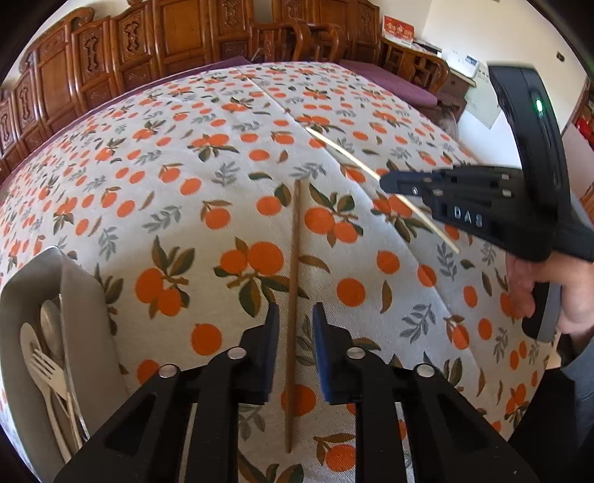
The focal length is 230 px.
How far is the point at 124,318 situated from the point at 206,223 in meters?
0.099

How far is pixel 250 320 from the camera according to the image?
0.451ft

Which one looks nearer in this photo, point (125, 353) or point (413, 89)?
point (125, 353)

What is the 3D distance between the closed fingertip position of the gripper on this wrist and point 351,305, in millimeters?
41

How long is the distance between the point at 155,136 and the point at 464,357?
16.22 inches

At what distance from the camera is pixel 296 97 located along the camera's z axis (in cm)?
30.8

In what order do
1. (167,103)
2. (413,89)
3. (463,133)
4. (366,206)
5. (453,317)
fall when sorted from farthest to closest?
1. (463,133)
2. (413,89)
3. (167,103)
4. (366,206)
5. (453,317)

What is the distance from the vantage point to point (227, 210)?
0.179 metres

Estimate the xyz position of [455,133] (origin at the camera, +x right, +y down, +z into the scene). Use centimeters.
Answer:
(117.2, -87.6, 121.1)

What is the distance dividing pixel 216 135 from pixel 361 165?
171mm

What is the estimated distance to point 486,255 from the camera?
0.609ft

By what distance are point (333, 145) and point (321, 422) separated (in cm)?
26.1

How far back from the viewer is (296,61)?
52.4 cm

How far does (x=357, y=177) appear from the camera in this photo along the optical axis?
0.706 ft

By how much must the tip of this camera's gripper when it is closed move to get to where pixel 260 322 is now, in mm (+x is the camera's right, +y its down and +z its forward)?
(-23, 9, 7)

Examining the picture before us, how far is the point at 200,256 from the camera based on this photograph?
0.156m

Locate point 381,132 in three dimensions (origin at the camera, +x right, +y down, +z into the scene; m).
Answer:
(0.121, -0.171, 0.276)

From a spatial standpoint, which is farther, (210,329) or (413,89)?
(413,89)

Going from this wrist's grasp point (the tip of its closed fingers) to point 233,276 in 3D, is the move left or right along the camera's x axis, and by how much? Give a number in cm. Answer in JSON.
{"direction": "left", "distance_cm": 4.3}

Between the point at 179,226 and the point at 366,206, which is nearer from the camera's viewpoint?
the point at 179,226

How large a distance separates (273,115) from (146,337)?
29.0cm

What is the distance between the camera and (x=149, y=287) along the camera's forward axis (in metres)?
0.139

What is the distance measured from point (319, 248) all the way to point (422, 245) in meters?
0.096

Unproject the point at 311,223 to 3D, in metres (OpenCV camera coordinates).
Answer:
(0.011, -0.023, 0.179)

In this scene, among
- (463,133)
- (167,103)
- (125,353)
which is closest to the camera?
(125,353)

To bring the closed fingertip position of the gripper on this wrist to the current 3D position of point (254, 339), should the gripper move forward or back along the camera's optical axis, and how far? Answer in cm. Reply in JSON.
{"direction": "back", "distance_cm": 4.3}

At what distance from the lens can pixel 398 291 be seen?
0.514 feet
